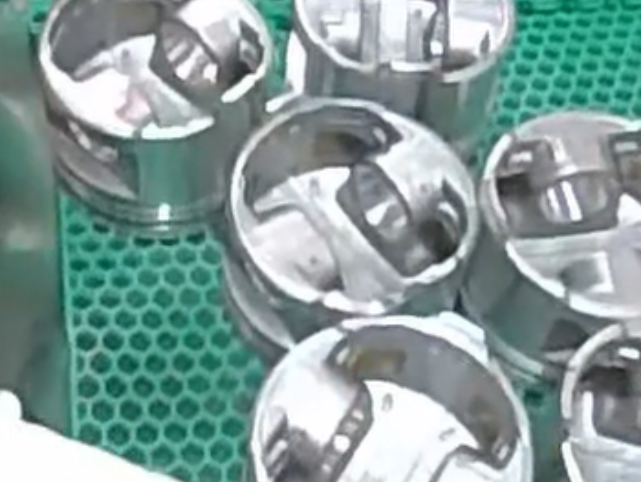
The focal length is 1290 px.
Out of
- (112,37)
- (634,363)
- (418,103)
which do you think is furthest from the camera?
(112,37)

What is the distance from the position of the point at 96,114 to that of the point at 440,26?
0.174m

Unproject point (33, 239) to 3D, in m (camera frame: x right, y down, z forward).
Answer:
(-0.135, -0.001, 0.608)

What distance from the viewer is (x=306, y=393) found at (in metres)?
0.480

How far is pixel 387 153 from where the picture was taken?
0.547 metres

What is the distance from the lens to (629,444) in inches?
20.79

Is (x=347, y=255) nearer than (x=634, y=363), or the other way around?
(x=634, y=363)

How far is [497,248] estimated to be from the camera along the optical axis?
522 millimetres

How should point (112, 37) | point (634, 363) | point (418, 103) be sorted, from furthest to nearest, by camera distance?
1. point (112, 37)
2. point (418, 103)
3. point (634, 363)

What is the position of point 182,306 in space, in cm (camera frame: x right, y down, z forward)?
(-6.2, 3.0, 58.1)

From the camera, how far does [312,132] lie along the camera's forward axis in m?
0.572

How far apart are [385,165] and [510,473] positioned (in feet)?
0.474

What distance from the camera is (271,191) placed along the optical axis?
57.8 centimetres

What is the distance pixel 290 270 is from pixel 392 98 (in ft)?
0.317

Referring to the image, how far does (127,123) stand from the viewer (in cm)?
54.4

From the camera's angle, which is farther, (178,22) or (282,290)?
(178,22)

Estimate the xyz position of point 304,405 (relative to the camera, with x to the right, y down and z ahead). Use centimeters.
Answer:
(-0.6, 6.0, 47.8)

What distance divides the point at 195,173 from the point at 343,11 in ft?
0.354

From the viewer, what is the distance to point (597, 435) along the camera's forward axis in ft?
1.737

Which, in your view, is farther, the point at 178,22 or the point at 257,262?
the point at 178,22

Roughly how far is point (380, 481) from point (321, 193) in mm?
136

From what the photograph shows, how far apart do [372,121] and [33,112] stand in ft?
0.614

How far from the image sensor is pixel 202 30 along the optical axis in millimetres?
586
